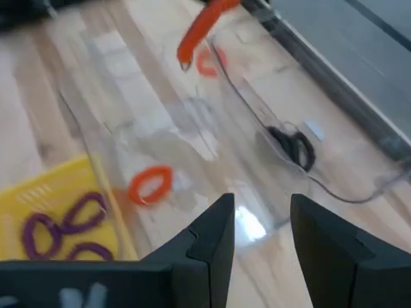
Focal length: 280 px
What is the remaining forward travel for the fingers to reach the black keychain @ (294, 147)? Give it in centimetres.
24.6cm
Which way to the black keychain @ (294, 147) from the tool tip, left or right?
Right
